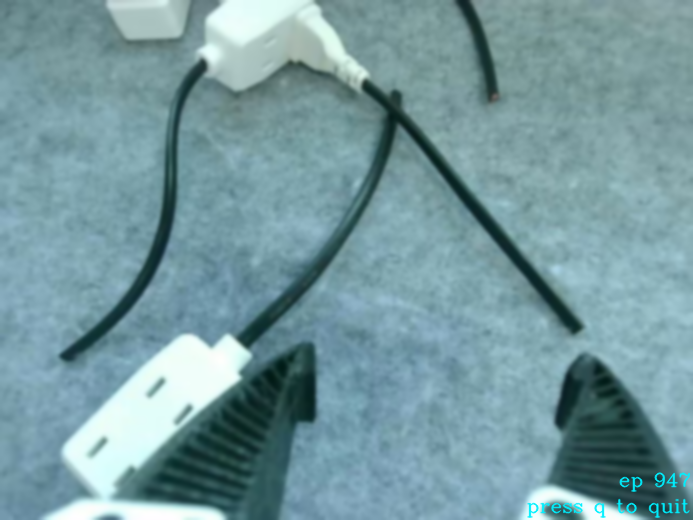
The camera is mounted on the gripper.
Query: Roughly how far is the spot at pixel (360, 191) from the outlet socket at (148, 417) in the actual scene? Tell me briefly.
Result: Approximately 10.5 cm.
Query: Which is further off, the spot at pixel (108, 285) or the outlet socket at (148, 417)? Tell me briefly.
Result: The spot at pixel (108, 285) is the more distant one.
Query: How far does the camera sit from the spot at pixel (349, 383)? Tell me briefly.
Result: Somewhere near 16.4 cm.
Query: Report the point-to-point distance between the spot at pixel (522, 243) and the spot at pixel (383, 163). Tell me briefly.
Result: Somewhere around 6.2 cm.
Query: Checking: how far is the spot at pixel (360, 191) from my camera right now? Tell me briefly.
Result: Close to 18.8 cm.
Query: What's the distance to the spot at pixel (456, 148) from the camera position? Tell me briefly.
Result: Roughly 20.1 cm from the viewpoint.
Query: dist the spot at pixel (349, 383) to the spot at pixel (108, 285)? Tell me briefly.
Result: It comes to 9.8 cm.
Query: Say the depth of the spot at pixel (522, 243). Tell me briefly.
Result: The spot at pixel (522, 243) sits about 18.1 cm away.
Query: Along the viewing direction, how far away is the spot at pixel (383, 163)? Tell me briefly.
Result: 19.5 cm, roughly.
